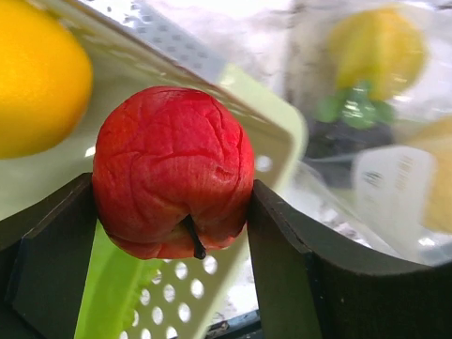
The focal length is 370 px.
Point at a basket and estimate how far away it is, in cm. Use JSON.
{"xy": [106, 28], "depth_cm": 12.5}
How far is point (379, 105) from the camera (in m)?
0.225
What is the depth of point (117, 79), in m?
0.205
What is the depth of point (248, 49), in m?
0.246
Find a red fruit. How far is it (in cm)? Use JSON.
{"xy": [173, 162], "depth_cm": 11.8}
